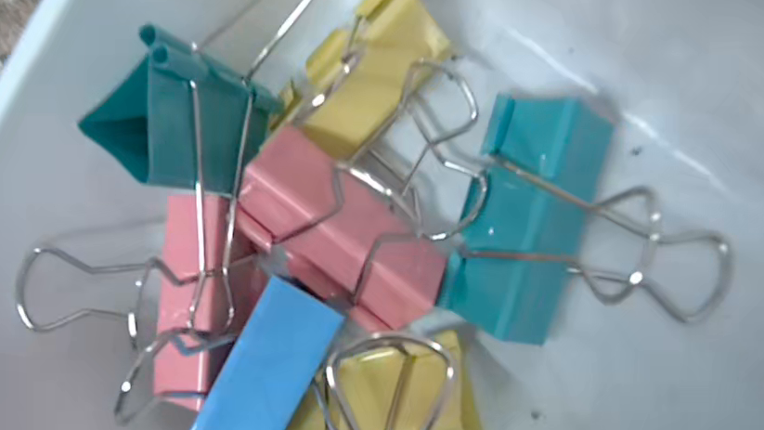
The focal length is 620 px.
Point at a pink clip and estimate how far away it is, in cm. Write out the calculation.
Pixel: (286, 188)
Edges: (250, 163), (425, 312)
Size in pixels = sqrt((425 - 250)**2 + (312 - 163)**2) = 230 px
Real size ~ 5.1 cm
Distance from the camera = focal length * real size / size in pixels = 620 * 5.1 / 230 = 13.7 cm
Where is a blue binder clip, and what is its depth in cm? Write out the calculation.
Pixel: (286, 338)
Edges: (221, 371), (295, 410)
Size in pixels = sqrt((295 - 221)**2 + (410 - 371)**2) = 84 px
Real size ~ 1.9 cm
Distance from the camera = focal length * real size / size in pixels = 620 * 1.9 / 84 = 14.0 cm
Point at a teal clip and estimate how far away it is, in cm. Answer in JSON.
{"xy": [503, 292], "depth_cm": 13.8}
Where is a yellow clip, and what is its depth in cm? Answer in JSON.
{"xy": [397, 36], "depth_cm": 14.7}
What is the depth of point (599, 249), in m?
0.148
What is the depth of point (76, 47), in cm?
12.9
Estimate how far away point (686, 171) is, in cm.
14.2
